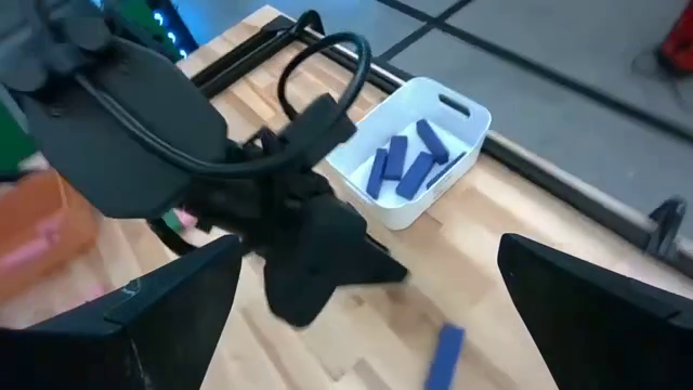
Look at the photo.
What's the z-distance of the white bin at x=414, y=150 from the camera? Approximately 533 millimeters.
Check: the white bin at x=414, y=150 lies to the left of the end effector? No.
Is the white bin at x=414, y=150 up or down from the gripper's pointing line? Down.
